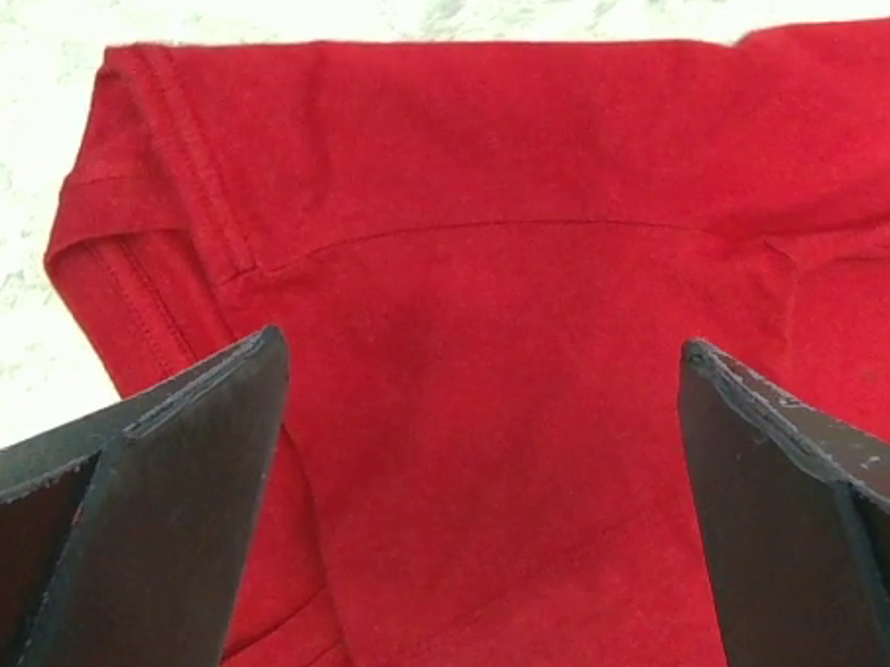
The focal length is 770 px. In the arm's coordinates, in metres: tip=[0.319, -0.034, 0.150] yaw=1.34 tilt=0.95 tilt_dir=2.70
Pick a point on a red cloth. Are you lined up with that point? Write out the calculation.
Red cloth: at (485, 237)
Spot straight below the gripper: (396, 324)
Gap right in the picture: about 0.033 m
Gap up in the picture: about 0.031 m
Picture right, in the arm's axes = (cos(yaw), sin(yaw)) = (cos(1.34), sin(1.34)) = (0.229, 0.973)
Picture up, in the arm's axes = (-sin(yaw), cos(yaw)) = (-0.973, 0.229)
Move = gap right * picture right + gap up * picture up = 0.033 * (0.229, 0.973) + 0.031 * (-0.973, 0.229) = (-0.023, 0.039) m
New position = tip + move = (0.319, -0.034) + (-0.023, 0.039) = (0.296, 0.005) m
Distance to move = sqrt((-0.023)^2 + 0.039^2) = 0.045 m
Lined up (within 0.02 m)? 0.045 >= 0.02, so no
